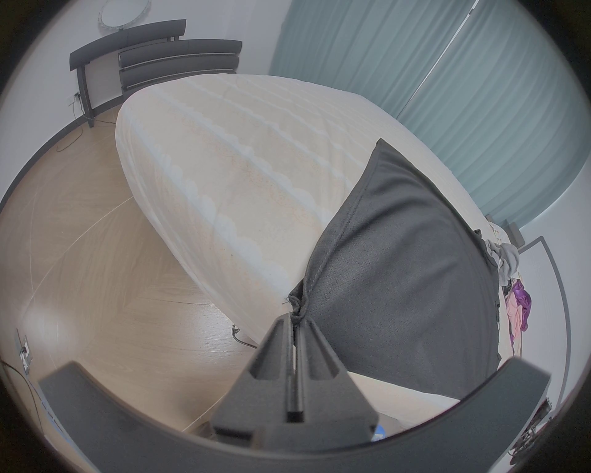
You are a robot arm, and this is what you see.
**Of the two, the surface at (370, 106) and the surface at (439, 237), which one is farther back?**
The surface at (370, 106).

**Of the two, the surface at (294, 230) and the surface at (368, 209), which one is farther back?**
The surface at (368, 209).

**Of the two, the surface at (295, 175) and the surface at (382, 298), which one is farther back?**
The surface at (295, 175).

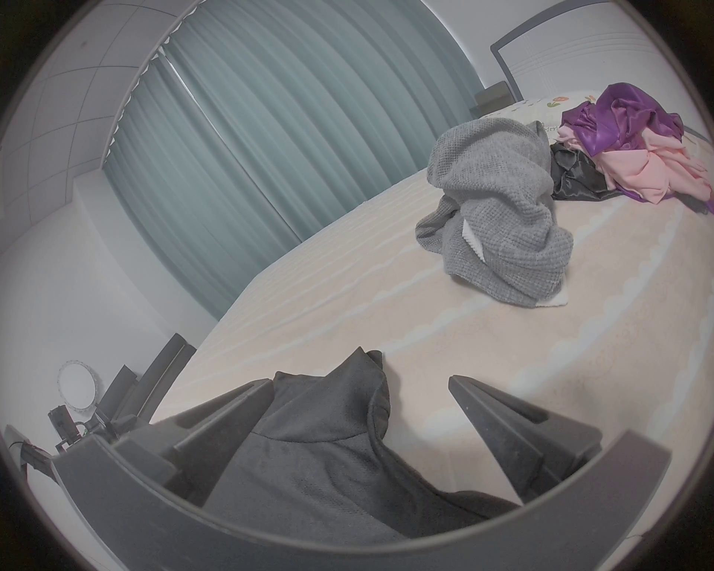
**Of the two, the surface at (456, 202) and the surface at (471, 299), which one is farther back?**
The surface at (456, 202).

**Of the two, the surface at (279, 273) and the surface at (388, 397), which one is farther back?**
The surface at (279, 273).

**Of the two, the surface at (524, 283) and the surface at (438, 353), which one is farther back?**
The surface at (438, 353).

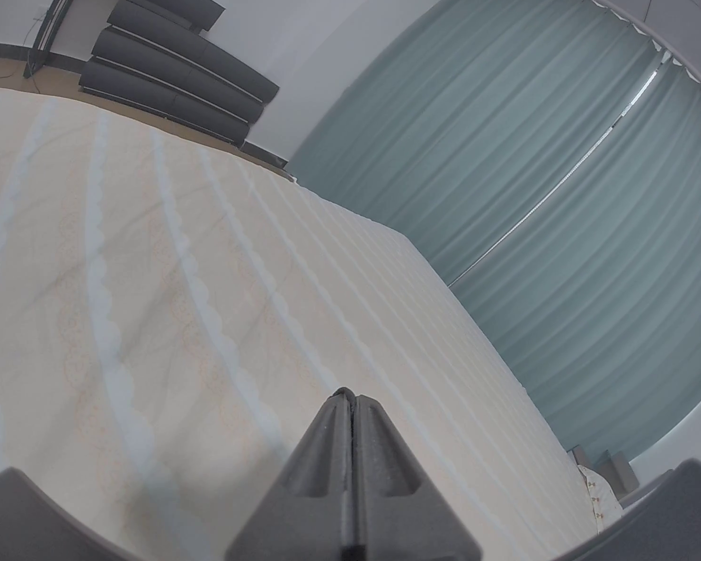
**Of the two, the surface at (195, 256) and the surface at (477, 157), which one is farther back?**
The surface at (477, 157).

